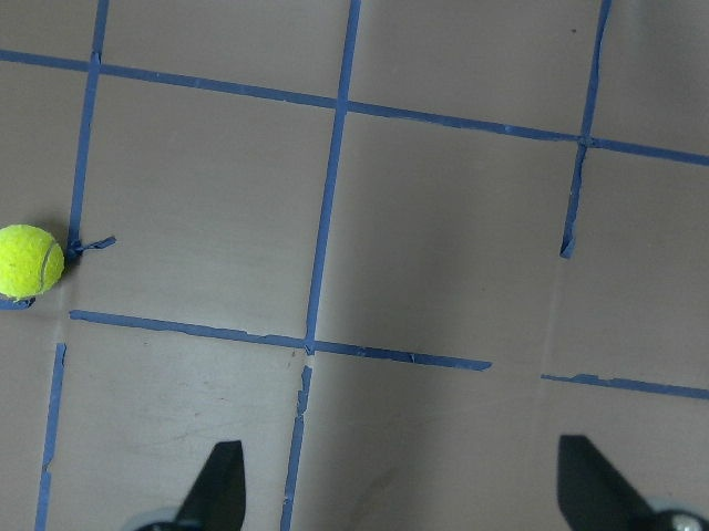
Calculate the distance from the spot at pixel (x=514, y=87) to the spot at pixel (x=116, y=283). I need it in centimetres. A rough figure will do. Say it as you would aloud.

Forty-four centimetres.

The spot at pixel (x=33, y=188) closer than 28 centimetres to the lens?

No.

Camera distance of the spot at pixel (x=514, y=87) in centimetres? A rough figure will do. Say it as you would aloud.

Fifty-one centimetres.

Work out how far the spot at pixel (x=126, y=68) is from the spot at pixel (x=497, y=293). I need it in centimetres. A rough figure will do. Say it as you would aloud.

Forty-three centimetres.

